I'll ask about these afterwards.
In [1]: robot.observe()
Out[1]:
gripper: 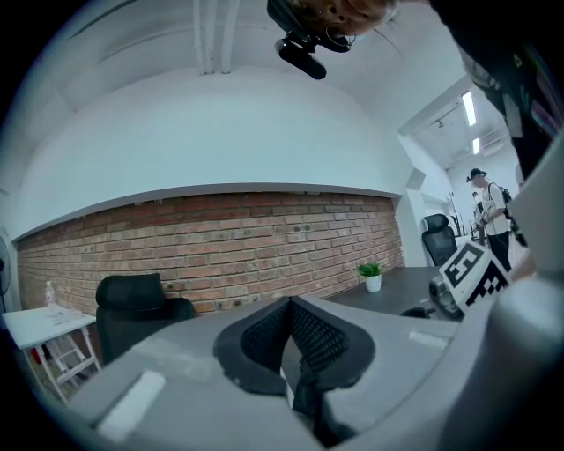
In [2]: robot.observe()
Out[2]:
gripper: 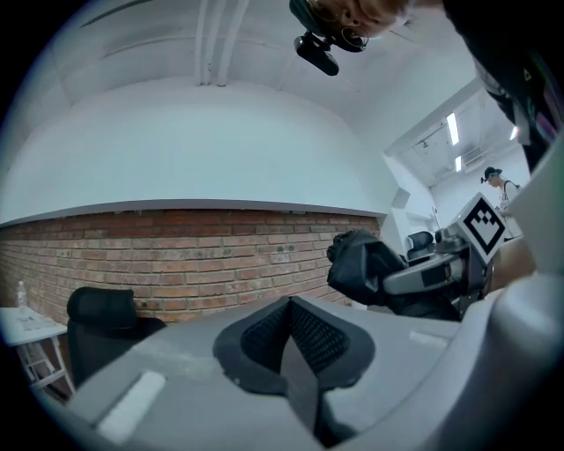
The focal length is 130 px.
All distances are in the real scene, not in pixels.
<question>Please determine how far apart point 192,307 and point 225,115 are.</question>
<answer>Looks like 1164mm.</answer>
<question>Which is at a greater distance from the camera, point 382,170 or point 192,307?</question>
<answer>Point 382,170 is more distant.</answer>
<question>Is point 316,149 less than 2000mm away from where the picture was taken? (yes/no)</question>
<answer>Yes</answer>
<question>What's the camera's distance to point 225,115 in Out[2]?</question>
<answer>I'd say 713mm.</answer>
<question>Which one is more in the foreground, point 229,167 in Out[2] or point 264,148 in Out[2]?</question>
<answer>Point 229,167 in Out[2] is the nearer one.</answer>
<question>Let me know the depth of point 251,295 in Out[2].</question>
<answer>Estimated at 603mm.</answer>
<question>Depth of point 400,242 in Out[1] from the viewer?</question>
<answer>1057mm from the camera.</answer>
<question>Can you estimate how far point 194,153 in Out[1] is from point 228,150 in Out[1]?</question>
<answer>approx 180mm</answer>
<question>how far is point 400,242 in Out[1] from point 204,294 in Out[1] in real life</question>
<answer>The distance is about 1627mm.</answer>
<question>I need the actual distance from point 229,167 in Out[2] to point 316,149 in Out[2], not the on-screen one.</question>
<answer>Around 690mm, point to point.</answer>
